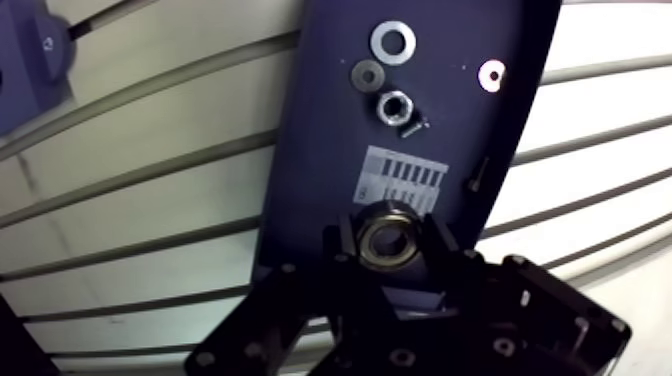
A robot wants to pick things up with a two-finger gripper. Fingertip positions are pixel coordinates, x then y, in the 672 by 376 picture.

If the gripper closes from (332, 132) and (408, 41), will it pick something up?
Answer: No

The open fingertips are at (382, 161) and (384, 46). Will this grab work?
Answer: Yes

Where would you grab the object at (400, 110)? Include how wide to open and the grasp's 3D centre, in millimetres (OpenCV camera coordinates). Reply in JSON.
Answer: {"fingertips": [[363, 130], [419, 80]], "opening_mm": 41, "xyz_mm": [37, -46, 199]}

